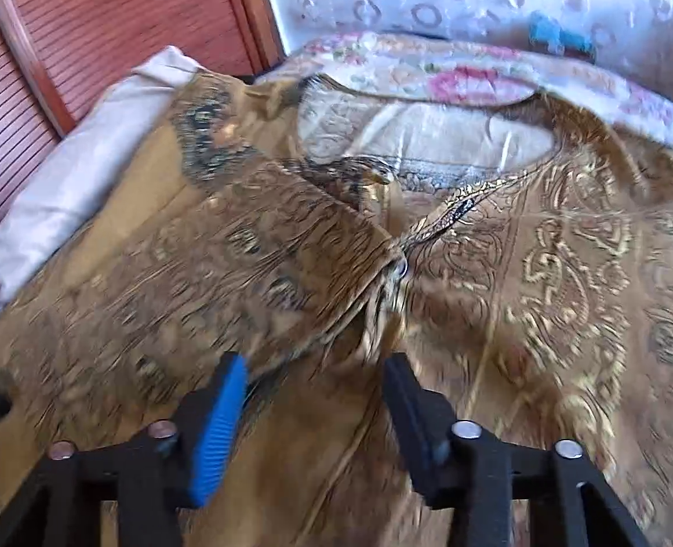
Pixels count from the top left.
Q1. What distance separates the surface at (267, 3) from the surface at (428, 283) in cm? Return JSON.
A1. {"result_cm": 198}

Q2. Which object, the surface at (28, 142) or the surface at (428, 283), has more distance to the camera? Return JSON.
A2. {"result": "surface at (28, 142)"}

Q3. I want to know how far the surface at (99, 419) is from the camera. In cm, please. Return JSON.
A3. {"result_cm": 15}

Q4. Pick the nearer of the surface at (577, 256) and the surface at (267, 3). Return JSON.
A4. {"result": "surface at (577, 256)"}

Q5. Give the 3D distance separating the surface at (426, 298) and the surface at (28, 142). In cm, please. Return JSON.
A5. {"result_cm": 80}

